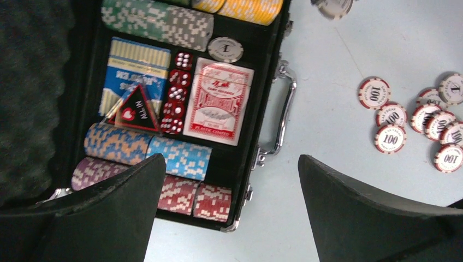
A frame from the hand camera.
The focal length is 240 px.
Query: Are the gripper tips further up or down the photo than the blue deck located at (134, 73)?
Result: down
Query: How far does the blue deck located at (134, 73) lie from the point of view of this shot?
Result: 26.4 centimetres
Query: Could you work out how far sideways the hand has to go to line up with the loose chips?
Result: 20.6 centimetres to the right
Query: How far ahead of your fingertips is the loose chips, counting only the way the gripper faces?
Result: 10.2 centimetres
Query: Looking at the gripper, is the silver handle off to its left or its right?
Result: right
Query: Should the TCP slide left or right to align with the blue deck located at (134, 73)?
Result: left
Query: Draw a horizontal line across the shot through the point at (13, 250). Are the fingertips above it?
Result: yes
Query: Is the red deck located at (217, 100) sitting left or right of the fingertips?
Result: left
